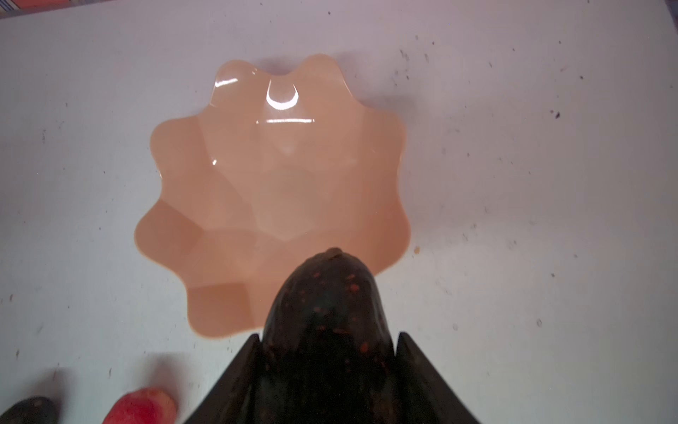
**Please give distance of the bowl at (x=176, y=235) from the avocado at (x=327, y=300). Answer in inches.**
Close to 8.3 in.

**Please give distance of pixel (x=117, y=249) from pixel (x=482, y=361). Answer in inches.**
Close to 16.4 in.

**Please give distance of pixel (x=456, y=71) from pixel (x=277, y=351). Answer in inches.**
Close to 13.1 in.

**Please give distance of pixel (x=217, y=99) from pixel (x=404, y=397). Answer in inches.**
Close to 10.8 in.

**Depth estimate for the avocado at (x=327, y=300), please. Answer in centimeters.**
Somewhere near 7.8 cm.

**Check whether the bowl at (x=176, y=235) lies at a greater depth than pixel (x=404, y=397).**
Yes

